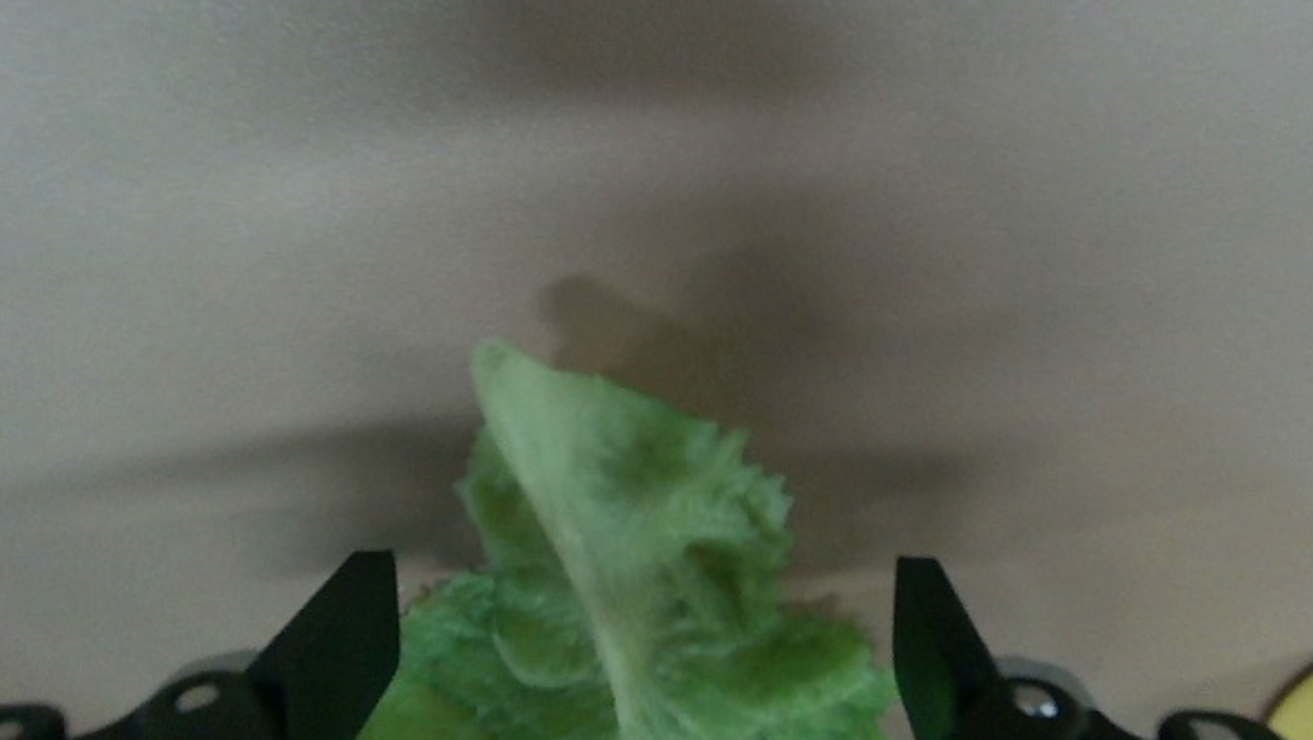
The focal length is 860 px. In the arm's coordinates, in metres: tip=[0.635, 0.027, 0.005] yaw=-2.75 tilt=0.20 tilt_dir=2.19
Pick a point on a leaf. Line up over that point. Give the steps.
Leaf: at (629, 641)
Where the gripper would land: (655, 579)
Offset right in the image ~ -0.004 m
Offset up in the image ~ 0.001 m
Image right, in the arm's axes = (cos(yaw), sin(yaw)) = (cos(-2.75), sin(-2.75)) = (-0.924, -0.382)
Image up, in the arm's axes = (-sin(yaw), cos(yaw)) = (0.382, -0.924)
Move = offset right * image right + offset up * image up = -0.004 * (-0.924, -0.382) + 0.001 * (0.382, -0.924) = (0.004, 0.001) m
Target = tip + move = (0.635, 0.027) + (0.004, 0.001) = (0.639, 0.028) m
Length of the move = sqrt(0.004**2 + 0.001**2) = 0.004 m
Lined up before the move (within 0.02 m)? 0.004 < 0.02, so yes
